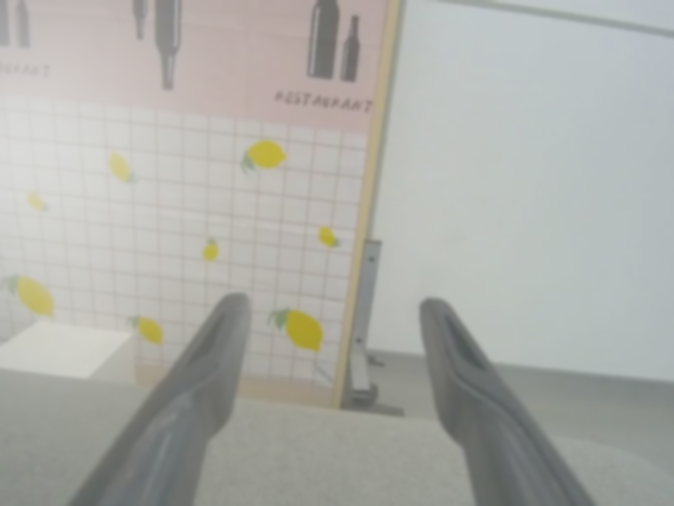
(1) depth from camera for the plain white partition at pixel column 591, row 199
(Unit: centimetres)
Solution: Somewhere near 92.0 cm.
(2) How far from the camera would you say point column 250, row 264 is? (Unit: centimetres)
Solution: Somewhere near 79.5 cm.
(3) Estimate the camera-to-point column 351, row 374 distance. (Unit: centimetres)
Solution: It's 92.2 cm away.
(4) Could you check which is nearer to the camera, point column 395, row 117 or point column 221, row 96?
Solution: Point column 221, row 96 is nearer.
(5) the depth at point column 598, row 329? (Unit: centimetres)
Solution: Estimated at 100.3 cm.
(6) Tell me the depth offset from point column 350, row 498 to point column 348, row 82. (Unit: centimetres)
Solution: 40.0 cm.
